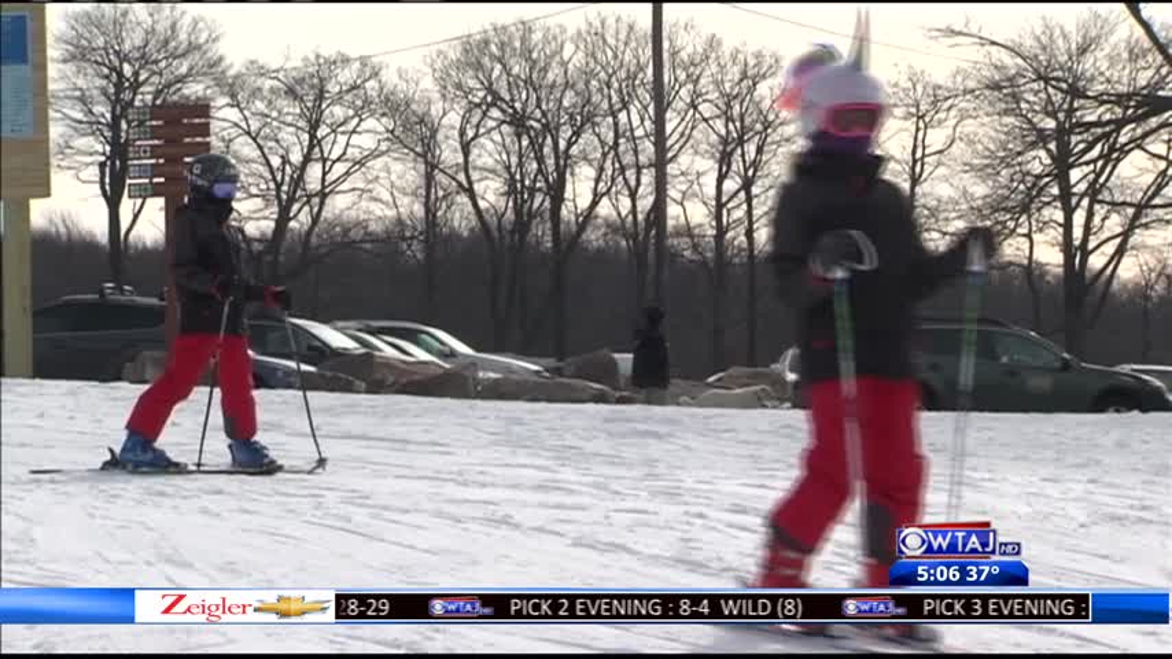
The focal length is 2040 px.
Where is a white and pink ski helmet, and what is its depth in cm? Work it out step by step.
Location: (836, 89)
Edges: (813, 136), (868, 17)
Apparent size = √((868 - 813)² + (136 - 17)²) = 131 px
True size ≈ 31.3 cm
Distance from the camera = focal length × true size / apparent size = 2040 × 31.3 / 131 = 487.4 cm
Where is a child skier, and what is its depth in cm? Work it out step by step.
Location: (881, 316)
Edges: (857, 28), (889, 629)
Apparent size = √((889 - 857)² + (629 - 28)²) = 602 px
True size ≈ 145.5 cm
Distance from the camera = focal length × true size / apparent size = 2040 × 145.5 / 602 = 493.1 cm
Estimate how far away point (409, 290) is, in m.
5.358
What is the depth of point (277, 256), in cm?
560.9
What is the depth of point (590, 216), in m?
5.289
